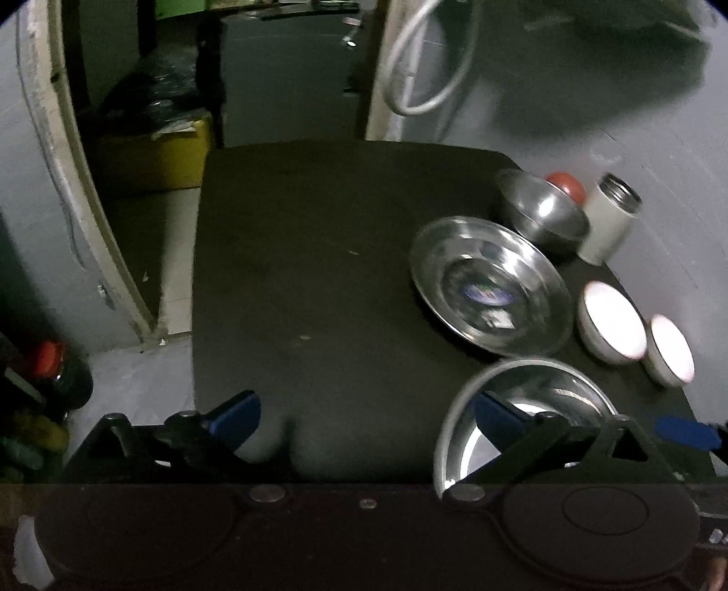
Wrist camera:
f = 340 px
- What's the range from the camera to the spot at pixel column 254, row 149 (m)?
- approx. 0.401 m
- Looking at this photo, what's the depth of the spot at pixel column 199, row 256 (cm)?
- approx. 27.8 cm
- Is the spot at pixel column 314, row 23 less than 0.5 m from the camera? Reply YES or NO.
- NO
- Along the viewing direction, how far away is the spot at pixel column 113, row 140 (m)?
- approx. 1.059 m
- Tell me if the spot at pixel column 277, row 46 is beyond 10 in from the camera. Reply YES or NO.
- YES
